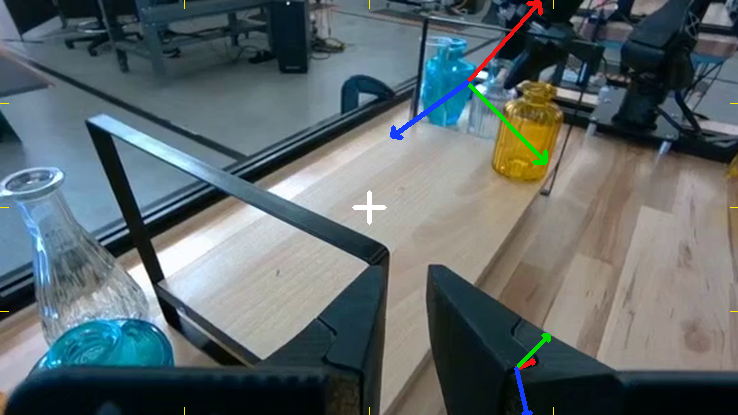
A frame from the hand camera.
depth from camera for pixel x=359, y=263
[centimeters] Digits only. 34.3
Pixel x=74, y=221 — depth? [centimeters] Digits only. 26.6
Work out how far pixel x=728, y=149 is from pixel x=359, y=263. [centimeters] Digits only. 60.6
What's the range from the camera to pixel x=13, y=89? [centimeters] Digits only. 314.0
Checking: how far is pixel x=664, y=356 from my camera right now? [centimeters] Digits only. 32.8
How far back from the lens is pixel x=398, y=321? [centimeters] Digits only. 29.4
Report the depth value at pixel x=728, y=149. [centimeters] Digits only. 60.1
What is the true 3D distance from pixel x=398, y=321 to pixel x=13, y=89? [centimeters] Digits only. 403.2
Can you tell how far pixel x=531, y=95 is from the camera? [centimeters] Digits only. 43.3
